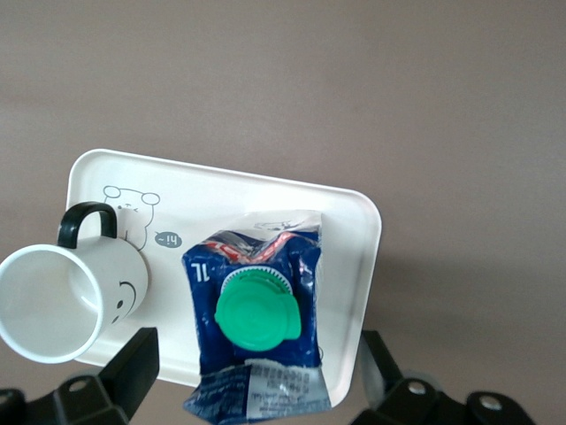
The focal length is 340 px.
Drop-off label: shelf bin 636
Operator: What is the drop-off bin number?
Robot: The drop-off bin number is 636.
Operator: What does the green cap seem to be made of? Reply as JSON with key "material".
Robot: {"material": "plastic"}
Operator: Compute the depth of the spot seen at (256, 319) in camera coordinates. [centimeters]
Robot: 13.5 cm
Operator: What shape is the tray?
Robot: Rectangle with rounded corners
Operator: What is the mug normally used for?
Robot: Holding drinks
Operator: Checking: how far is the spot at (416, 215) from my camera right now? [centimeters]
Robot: 32.3 cm
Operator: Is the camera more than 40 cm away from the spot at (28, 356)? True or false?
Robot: False
